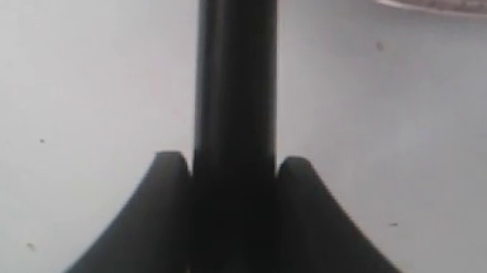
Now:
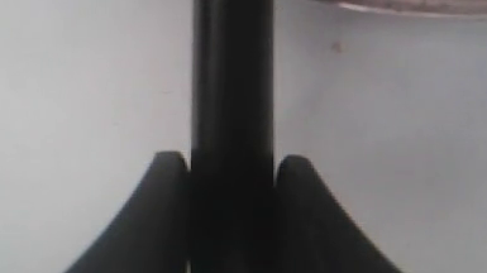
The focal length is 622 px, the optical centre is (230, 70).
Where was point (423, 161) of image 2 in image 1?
[457, 152]
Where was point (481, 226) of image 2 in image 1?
out of view
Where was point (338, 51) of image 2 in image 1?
[382, 48]
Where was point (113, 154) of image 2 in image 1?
[170, 138]
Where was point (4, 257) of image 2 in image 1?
[62, 233]
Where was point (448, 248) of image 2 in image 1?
[478, 236]
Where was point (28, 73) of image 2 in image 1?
[98, 61]
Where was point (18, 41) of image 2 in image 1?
[91, 31]
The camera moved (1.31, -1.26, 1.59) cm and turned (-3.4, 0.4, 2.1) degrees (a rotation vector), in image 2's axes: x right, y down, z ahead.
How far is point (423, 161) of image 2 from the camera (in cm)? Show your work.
In image 1: (457, 152)
Lens distortion: small
With the camera's turn undone = (457, 152) rotated by (3.4, -0.4, -2.1) degrees = (453, 106)
Disparity in y = 106 − 161 = -55 px
Pixels from centre = 106 − 70 = 36 px
Depth = (focal length × move down − pixels from centre × move ahead) ÷ disparity = (622 × (-1.26) − 36 × 1.59) ÷ (-55) = (-783.72 − 57.24) ÷ (-55) = -840.96 ÷ (-55) = 15.3 cm
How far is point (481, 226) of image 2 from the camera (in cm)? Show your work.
In image 1: out of view, so can't triangulate
Depth ≈ 15.8 cm
